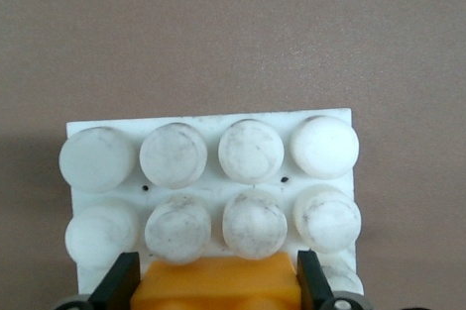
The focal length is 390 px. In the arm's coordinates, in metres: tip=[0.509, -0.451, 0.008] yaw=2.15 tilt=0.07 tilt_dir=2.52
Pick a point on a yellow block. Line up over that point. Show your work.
Yellow block: at (215, 302)
Going straight down, the gripper lands at: (218, 268)
Error right in the image ≈ -0.002 m
Error up in the image ≈ -0.003 m
Image right, in the arm's axes = (cos(yaw), sin(yaw)) = (cos(2.15), sin(2.15)) = (-0.547, 0.837)
Image up, in the arm's axes = (-sin(yaw), cos(yaw)) = (-0.837, -0.547)
Move = error right × image right + error up × image up = -0.002 × (-0.547, 0.837) + (-0.003) × (-0.837, -0.547) = (0.004, 0.000) m
Target = tip + move = (0.509, -0.451) + (0.004, 0.000) = (0.513, -0.451) m
Length of the move = √(0.004² + 0.000²) = 0.004 m
Lined up before moving (within 0.02 m)? 0.004 < 0.02, so yes
